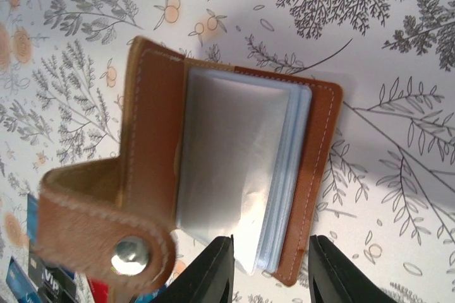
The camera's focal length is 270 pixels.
Query: Splitting the image with a vertical line between the blue VIP card at (19,284) and the silver snap stud, is the blue VIP card at (19,284) in the right or left part?
Result: left
Query: Going straight to the blue VIP card at (19,284) from the silver snap stud, does the wrist move toward the image's left or right side?
Result: left
Query: Which of the blue VIP card at (19,284) or the silver snap stud would a ball rolled straight from the camera at constant speed take longer to hit, if aimed at each in turn?
Result: the blue VIP card
